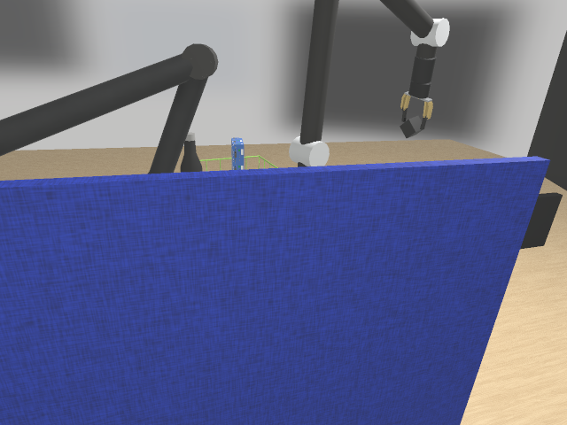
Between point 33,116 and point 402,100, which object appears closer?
point 33,116

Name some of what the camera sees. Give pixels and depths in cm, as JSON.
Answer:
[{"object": "block", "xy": [411, 127], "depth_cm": 132.4}]

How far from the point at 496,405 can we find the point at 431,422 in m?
1.107

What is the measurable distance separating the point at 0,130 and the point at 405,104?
1.200m

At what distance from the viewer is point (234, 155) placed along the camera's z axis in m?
1.120

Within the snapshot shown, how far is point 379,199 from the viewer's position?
0.426 meters

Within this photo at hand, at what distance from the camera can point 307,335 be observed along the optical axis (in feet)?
1.568

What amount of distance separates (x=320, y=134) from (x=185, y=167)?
38.2 centimetres

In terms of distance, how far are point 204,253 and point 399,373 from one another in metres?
0.379

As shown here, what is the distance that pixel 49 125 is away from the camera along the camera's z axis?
23.18 inches

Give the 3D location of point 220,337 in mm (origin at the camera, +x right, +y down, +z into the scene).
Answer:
(-76, 150, 438)

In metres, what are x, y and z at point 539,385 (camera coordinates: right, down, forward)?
(1.110, 0.752, 1.588)

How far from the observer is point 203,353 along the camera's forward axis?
0.440m

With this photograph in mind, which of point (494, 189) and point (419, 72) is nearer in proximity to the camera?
point (494, 189)

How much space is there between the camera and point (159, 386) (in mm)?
440

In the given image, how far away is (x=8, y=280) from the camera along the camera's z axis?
0.339 m

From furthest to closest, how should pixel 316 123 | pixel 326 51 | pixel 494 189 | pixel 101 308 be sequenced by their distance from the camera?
pixel 316 123, pixel 326 51, pixel 494 189, pixel 101 308

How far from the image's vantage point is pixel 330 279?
0.451m
